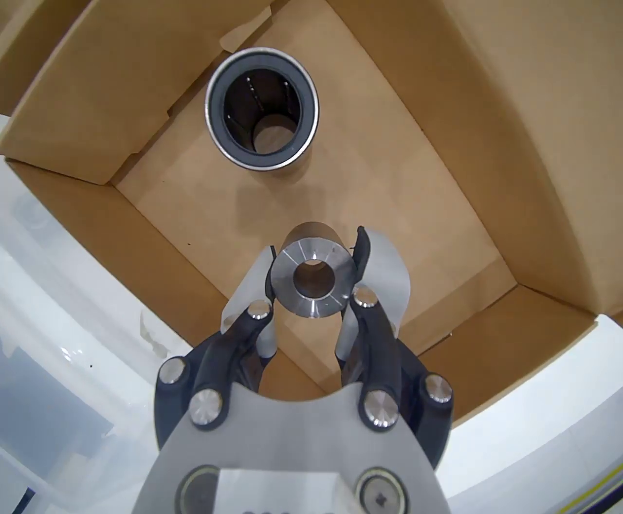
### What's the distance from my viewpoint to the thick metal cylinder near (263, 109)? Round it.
0.15 meters

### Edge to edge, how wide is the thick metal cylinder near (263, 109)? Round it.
0.05 meters

